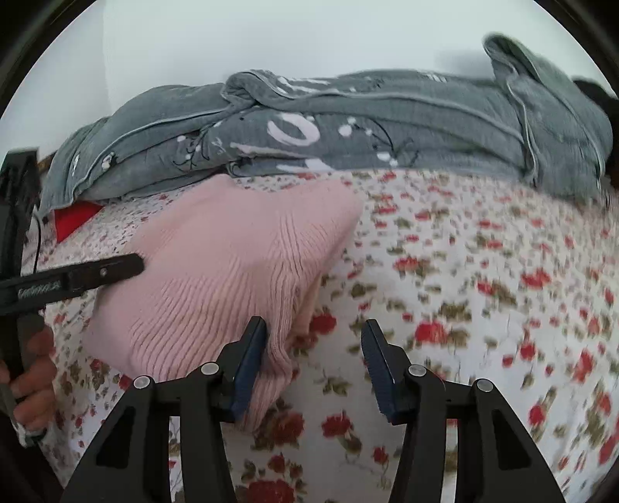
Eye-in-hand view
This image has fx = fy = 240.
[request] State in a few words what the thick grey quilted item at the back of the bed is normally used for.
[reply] Keeping warm in bed
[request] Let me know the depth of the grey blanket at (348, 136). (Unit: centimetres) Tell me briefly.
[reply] About 36.3 cm.
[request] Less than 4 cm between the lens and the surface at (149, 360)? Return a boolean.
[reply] false
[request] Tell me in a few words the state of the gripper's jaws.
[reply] Open, holding nothing
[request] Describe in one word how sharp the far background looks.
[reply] Blurry
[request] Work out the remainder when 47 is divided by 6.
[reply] The remainder is 5.
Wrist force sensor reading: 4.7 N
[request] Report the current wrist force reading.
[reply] The wrist force sensor reads 4.7 N.
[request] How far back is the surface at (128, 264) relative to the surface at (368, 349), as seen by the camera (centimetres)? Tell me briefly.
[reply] Roughly 4.3 cm.
